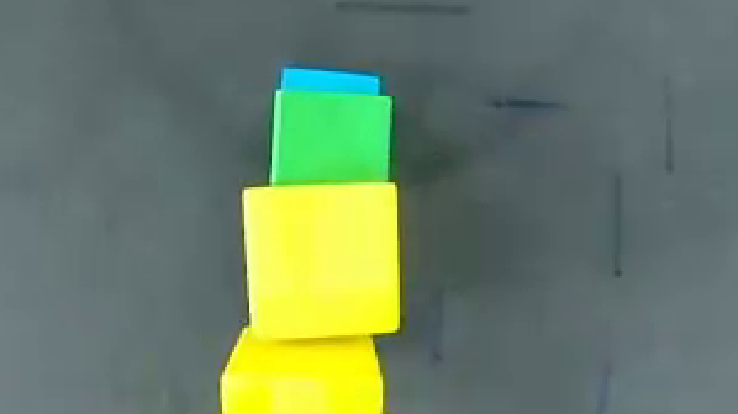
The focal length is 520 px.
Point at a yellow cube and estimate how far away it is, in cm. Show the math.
Location: (319, 240)
Edge pixels: (319, 186), (326, 336)
Span in the image = sqrt((326 - 319)**2 + (336 - 186)**2) = 150 px
Physical span ~ 2.9 cm
Distance from the camera = focal length * physical span / span in the image = 520 * 2.9 / 150 = 10.1 cm
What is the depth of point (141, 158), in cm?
18.2
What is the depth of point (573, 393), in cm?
20.1
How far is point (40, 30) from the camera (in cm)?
17.4
